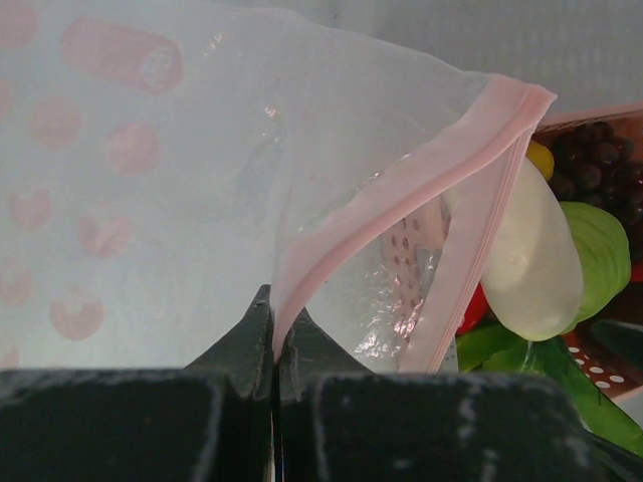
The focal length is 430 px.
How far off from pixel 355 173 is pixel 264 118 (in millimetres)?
73

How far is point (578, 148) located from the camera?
1.177 feet

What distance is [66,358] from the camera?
25.8 cm

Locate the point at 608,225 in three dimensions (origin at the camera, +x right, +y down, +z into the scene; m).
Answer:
(0.189, -0.010, 0.302)

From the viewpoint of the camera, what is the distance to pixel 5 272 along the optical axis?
0.238m

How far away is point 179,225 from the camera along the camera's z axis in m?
0.280

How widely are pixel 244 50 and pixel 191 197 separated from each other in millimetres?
103

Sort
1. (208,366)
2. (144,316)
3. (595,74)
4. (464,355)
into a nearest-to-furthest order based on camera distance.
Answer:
(208,366) → (144,316) → (464,355) → (595,74)

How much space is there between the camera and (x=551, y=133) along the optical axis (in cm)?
37.0

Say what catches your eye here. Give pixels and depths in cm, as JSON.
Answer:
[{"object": "bag", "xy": [55, 201], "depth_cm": 24.6}]

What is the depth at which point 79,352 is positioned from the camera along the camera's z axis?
26.1cm

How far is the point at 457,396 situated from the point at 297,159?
276mm

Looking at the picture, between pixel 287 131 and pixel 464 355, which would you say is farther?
pixel 464 355

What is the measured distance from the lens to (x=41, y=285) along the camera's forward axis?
0.811 feet

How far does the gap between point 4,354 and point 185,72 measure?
206mm

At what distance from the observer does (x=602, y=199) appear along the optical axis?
34.6 centimetres

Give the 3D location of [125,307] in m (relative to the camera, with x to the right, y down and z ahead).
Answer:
(-0.128, 0.044, 0.271)

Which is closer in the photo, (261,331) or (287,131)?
(261,331)
